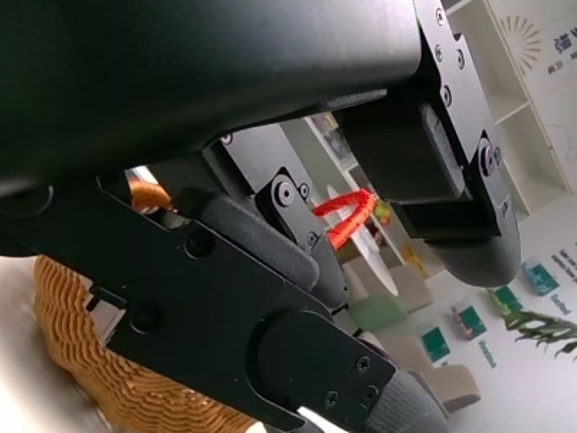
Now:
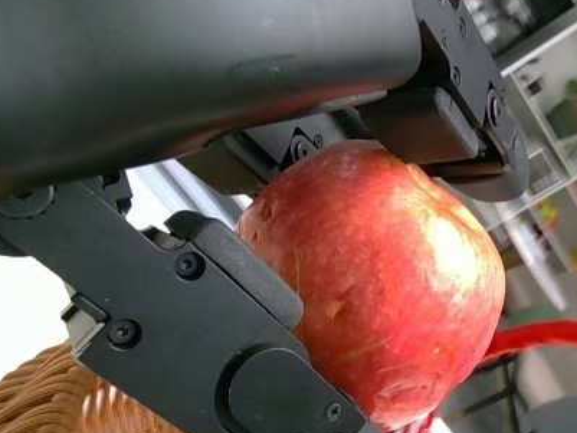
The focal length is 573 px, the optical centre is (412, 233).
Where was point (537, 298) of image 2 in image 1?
[375, 288]
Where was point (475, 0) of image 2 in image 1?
hidden
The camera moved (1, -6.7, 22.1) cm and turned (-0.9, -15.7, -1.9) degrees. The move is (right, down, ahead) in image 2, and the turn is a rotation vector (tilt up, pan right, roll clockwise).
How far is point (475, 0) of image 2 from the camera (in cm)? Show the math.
In image 1: hidden, so can't triangulate
Estimated depth ≈ 338.7 cm
